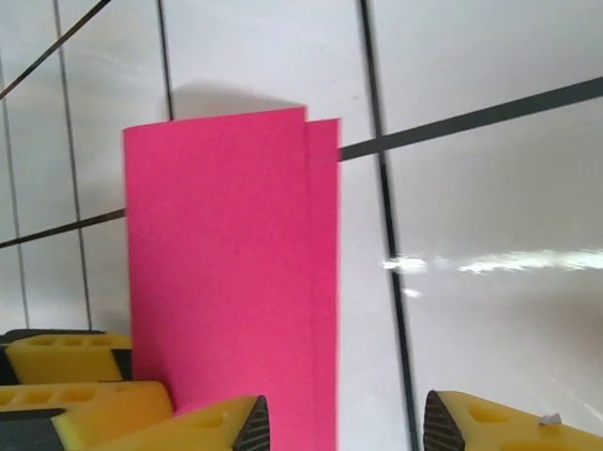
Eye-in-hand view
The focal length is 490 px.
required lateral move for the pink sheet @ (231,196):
Left
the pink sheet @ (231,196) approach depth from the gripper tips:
3.4 in
